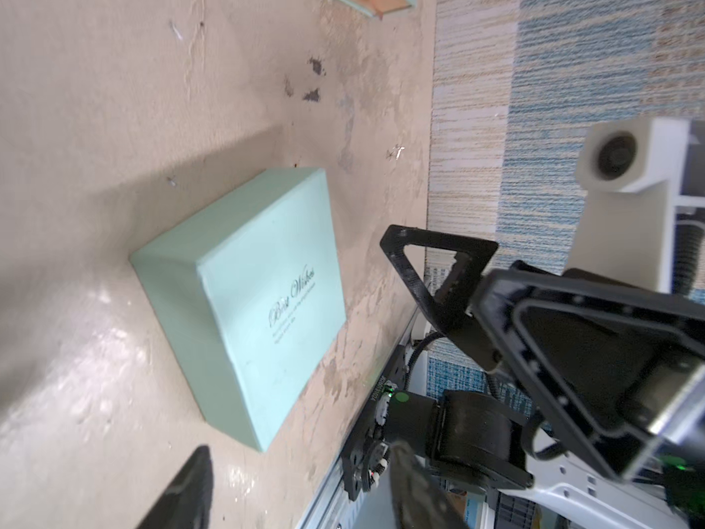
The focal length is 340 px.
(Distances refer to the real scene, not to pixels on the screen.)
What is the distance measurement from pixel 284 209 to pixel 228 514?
161 millimetres

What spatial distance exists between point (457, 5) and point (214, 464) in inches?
22.94

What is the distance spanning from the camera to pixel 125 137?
4.04 inches

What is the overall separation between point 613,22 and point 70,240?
593 mm

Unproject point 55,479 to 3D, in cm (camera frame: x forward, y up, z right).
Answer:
(9.3, -6.4, -9.4)

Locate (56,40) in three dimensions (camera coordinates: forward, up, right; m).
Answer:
(0.082, 0.058, -0.082)

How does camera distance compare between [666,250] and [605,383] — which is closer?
[605,383]

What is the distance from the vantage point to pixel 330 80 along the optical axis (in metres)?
0.23

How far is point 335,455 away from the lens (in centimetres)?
31.2

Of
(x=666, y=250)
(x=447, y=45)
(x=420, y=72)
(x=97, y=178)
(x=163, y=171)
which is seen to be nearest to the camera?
(x=97, y=178)

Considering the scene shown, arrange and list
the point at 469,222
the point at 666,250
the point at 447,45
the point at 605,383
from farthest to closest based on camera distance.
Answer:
the point at 469,222, the point at 447,45, the point at 666,250, the point at 605,383

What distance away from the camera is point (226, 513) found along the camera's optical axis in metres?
0.17

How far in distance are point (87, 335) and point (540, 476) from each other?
15.96 inches

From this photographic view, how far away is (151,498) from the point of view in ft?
0.42

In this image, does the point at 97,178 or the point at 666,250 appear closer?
the point at 97,178

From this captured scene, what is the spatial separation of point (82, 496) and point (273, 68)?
0.19m

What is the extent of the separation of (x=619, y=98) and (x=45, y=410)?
61.7 cm

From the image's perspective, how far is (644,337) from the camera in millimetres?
140

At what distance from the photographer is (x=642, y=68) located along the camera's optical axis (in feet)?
1.51

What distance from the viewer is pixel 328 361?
0.27m

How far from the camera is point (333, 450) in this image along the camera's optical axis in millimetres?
304

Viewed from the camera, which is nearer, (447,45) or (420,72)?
(420,72)

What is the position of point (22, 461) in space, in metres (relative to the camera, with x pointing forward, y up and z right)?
(0.085, -0.054, -0.096)
